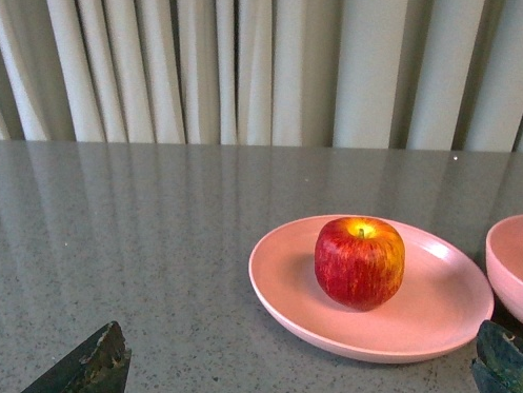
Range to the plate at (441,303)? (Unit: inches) 13.5
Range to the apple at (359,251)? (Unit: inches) 11.9
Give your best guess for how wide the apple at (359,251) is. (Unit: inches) 2.6
